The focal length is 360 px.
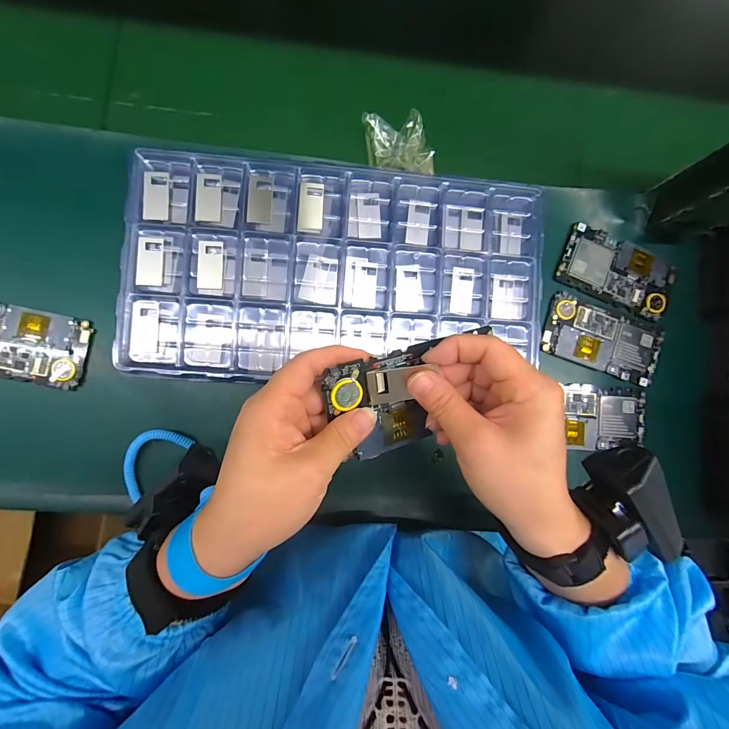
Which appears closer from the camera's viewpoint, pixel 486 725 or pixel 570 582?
pixel 486 725

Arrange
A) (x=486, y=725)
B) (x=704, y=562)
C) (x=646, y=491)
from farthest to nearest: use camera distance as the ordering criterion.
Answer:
(x=704, y=562) > (x=646, y=491) > (x=486, y=725)

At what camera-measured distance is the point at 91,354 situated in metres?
0.332

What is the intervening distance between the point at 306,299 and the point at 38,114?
1.247 ft

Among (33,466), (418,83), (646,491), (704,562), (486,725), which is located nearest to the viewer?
(486,725)

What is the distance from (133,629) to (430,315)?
31.1 cm

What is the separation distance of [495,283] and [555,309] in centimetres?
7.4

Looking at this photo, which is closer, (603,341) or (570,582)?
(570,582)

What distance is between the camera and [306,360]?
20.3 centimetres

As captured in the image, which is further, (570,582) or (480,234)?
(480,234)

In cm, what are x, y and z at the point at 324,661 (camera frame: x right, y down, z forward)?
(-2.0, 15.0, 18.1)

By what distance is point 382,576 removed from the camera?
232 millimetres

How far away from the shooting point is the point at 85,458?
0.336m

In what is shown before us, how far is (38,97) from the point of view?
1.284ft

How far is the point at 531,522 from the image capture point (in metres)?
0.195

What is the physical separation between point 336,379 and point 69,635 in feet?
0.669

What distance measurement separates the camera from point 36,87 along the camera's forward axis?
39.2 centimetres

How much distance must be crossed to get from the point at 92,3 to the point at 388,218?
52.8cm

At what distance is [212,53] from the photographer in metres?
0.534

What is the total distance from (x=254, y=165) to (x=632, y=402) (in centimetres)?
44.3

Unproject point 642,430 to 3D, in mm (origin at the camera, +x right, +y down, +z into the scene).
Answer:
(287, 68, 378)

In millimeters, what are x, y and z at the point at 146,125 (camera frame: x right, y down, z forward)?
(-223, -244, 362)

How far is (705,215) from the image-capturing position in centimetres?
33.2
